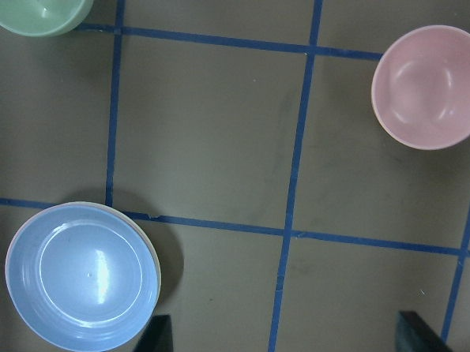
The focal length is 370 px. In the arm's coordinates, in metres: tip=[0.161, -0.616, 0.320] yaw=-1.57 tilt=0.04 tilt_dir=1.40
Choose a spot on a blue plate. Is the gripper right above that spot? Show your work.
Blue plate: pixel (83, 278)
Where the gripper would land: (272, 205)
Error right in the picture ~ -0.269 m
Error up in the picture ~ -0.098 m
Picture right, in the arm's axes = (cos(yaw), sin(yaw)) = (cos(-1.57), sin(-1.57)) = (0.001, -1.000)
Picture up, in the arm's axes = (-sin(yaw), cos(yaw)) = (1.000, 0.001)
Move = error right * picture right + error up * picture up = -0.269 * (0.001, -1.000) + (-0.098) * (1.000, 0.001) = (-0.098, 0.269) m
New position = tip + move = (0.161, -0.616) + (-0.098, 0.269) = (0.063, -0.347) m
Length of the move = sqrt((-0.098)**2 + 0.269**2) = 0.286 m
Lined up (within 0.02 m)? 0.286 >= 0.02, so no
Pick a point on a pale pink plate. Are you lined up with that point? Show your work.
Pale pink plate: pixel (434, 76)
Where the gripper would land: (272, 205)
Error right in the picture ~ 0.199 m
Error up in the picture ~ 0.159 m
Picture right, in the arm's axes = (cos(yaw), sin(yaw)) = (cos(-1.57), sin(-1.57)) = (0.001, -1.000)
Picture up, in the arm's axes = (-sin(yaw), cos(yaw)) = (1.000, 0.001)
Move = error right * picture right + error up * picture up = 0.199 * (0.001, -1.000) + 0.159 * (1.000, 0.001) = (0.159, -0.199) m
New position = tip + move = (0.161, -0.616) + (0.159, -0.199) = (0.320, -0.815) m
Length of the move = sqrt(0.159**2 + (-0.199)**2) = 0.255 m
Lined up (within 0.02 m)? 0.255 >= 0.02, so no
